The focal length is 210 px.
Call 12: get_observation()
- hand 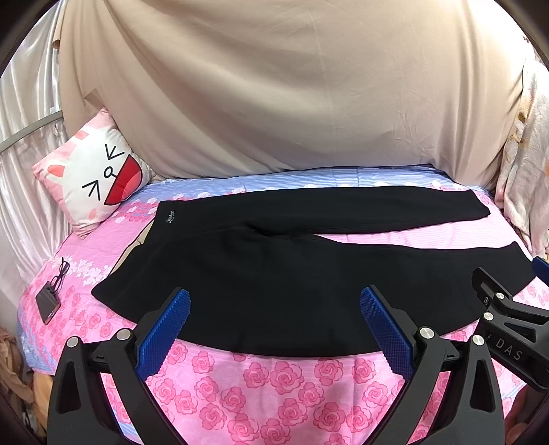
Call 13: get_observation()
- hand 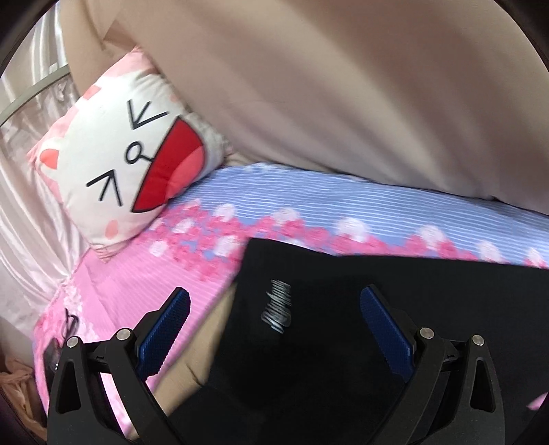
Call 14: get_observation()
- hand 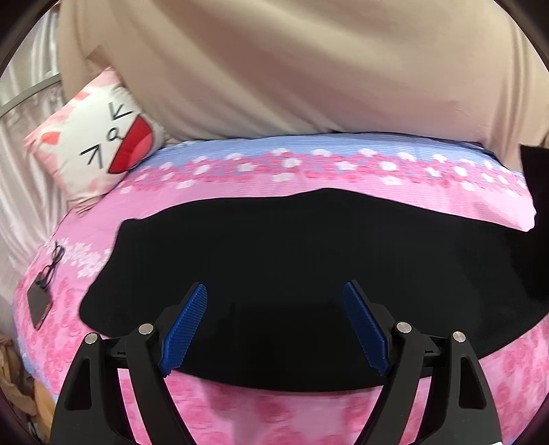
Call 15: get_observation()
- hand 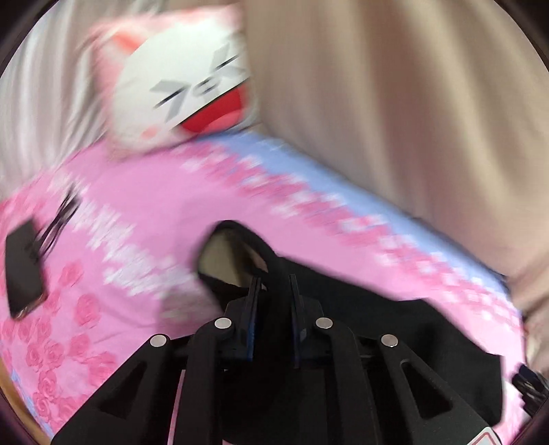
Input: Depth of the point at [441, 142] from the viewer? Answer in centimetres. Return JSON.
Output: {"result_cm": 26.7}
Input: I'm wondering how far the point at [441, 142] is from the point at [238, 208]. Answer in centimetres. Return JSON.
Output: {"result_cm": 37.2}
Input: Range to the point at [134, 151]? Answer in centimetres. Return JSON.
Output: {"result_cm": 32.8}
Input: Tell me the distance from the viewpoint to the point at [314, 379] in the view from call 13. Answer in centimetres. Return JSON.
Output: {"result_cm": 13.3}
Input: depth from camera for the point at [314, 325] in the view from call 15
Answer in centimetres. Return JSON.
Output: {"result_cm": 7.5}
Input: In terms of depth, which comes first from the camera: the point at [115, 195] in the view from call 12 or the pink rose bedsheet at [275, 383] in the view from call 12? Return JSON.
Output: {"result": "pink rose bedsheet at [275, 383] in the view from call 12"}
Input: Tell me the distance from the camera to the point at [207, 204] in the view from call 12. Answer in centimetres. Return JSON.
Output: {"result_cm": 48.5}
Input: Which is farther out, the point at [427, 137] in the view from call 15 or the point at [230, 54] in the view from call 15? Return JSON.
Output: {"result": "point at [230, 54] in the view from call 15"}
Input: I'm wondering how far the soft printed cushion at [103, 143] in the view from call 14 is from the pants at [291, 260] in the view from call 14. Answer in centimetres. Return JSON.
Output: {"result_cm": 54.3}
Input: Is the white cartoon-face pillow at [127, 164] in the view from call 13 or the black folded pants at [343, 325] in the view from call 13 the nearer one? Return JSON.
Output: {"result": "black folded pants"}
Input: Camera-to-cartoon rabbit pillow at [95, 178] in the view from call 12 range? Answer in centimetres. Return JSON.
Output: {"result_cm": 46.8}
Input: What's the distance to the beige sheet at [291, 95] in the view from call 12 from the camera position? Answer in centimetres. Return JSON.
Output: {"result_cm": 38.6}
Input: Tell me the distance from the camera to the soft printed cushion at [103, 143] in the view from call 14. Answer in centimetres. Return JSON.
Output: {"result_cm": 37.4}
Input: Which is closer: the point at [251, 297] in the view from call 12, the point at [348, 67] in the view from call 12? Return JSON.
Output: {"result": "point at [251, 297] in the view from call 12"}
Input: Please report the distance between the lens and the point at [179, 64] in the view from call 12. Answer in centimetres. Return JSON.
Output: {"result_cm": 33.8}
